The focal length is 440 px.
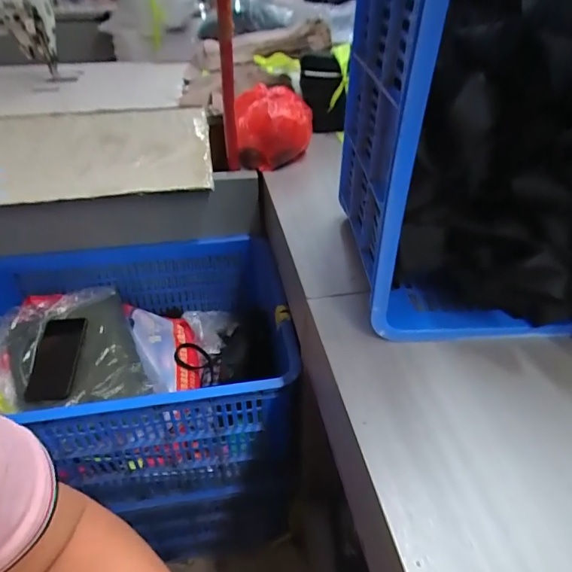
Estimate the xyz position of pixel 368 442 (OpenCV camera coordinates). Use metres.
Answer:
(0.082, 0.155, 0.432)

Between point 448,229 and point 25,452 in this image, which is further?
point 448,229

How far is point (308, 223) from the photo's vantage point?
753mm

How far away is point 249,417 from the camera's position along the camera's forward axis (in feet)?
2.336

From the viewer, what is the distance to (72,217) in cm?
78.9

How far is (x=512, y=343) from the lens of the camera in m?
0.520

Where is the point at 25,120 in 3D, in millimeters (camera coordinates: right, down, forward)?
(-594, -379, 996)

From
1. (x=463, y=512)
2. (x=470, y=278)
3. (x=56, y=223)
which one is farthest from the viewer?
(x=56, y=223)

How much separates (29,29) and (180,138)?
0.636m

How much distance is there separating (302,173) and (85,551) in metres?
0.730

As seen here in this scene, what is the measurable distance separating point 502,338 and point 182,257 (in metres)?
0.655

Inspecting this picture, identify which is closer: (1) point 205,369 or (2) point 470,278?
(2) point 470,278

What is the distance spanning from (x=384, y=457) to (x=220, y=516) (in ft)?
1.983

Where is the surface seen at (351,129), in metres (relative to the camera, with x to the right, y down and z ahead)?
(0.094, -0.225, 0.629)

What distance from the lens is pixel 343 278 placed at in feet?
2.040

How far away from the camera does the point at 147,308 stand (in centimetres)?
97.8

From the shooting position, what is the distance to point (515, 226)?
484mm

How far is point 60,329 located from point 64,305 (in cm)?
23.0

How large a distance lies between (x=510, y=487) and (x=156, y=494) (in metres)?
0.606

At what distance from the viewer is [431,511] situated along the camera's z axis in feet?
1.270

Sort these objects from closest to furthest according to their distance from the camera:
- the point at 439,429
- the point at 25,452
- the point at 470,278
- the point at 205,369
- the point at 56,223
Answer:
the point at 25,452 → the point at 439,429 → the point at 470,278 → the point at 56,223 → the point at 205,369

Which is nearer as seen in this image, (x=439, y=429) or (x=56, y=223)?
(x=439, y=429)

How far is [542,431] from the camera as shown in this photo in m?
0.456
